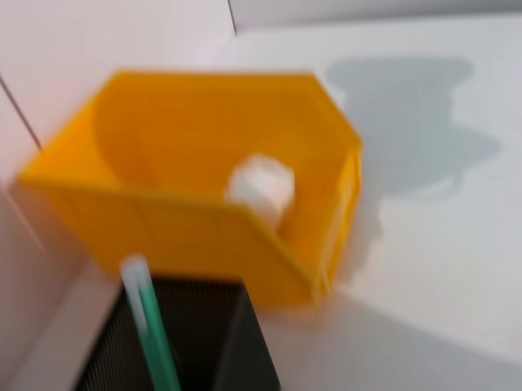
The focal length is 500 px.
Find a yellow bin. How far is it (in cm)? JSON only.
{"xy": [134, 173], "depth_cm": 43.3}
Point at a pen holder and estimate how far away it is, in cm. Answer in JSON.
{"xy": [218, 346], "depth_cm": 24.2}
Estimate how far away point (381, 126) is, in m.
0.466
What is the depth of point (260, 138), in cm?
40.1
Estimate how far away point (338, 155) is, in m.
0.387
